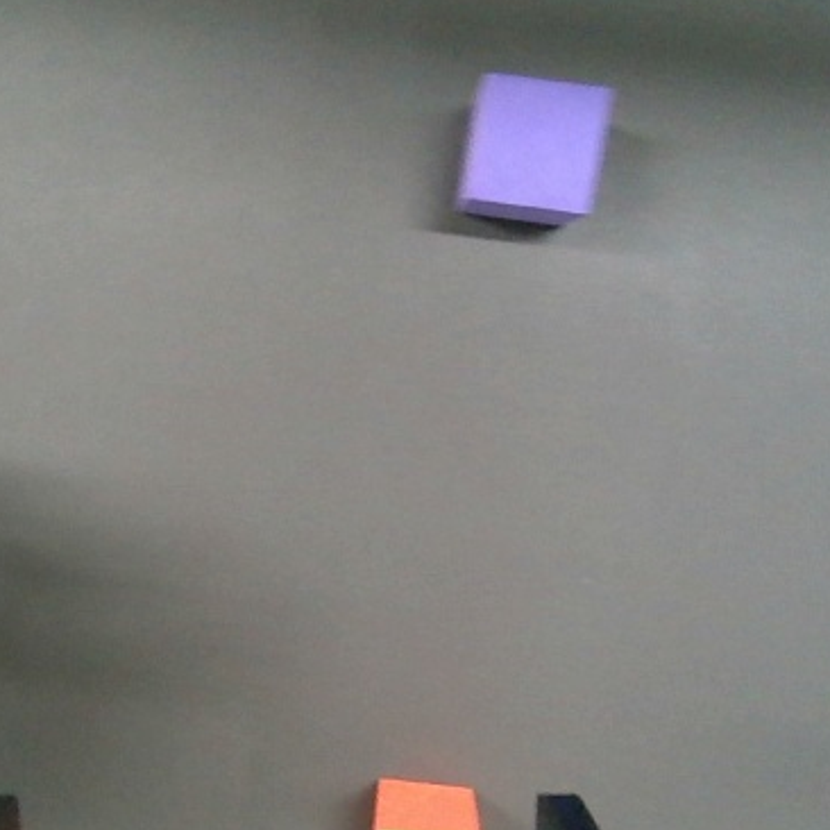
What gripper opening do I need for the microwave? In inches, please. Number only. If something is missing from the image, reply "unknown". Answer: unknown
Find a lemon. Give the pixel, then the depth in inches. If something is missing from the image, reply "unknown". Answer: unknown
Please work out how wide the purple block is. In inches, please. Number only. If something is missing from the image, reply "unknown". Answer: 2.7
